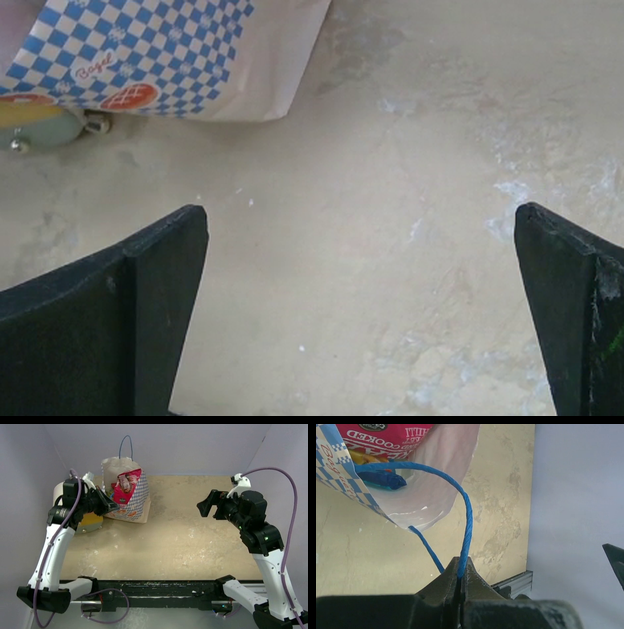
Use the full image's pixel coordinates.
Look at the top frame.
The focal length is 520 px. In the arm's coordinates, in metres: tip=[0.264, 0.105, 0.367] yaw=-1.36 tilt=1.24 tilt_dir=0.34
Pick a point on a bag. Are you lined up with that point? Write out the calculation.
Bag: at (156, 17)
Where the gripper would land if lowered straight down: (500, 293)
Gap right in the image ≈ -0.235 m
Gap up in the image ≈ 0.213 m
Image right, in the arm's axes = (cos(yaw), sin(yaw)) = (cos(-1.36), sin(-1.36)) = (0.209, -0.978)
Image up, in the arm's axes = (-sin(yaw), cos(yaw)) = (0.978, 0.209)
Move = gap right * image right + gap up * image up = -0.235 * (0.209, -0.978) + 0.213 * (0.978, 0.209) = (0.159, 0.274) m
New position = tip + move = (0.264, 0.105) + (0.159, 0.274) = (0.423, 0.379) m
Length of the move = sqrt(0.159^2 + 0.274^2) = 0.317 m
Lined up (within 0.02 m)? 0.317 >= 0.02, so no
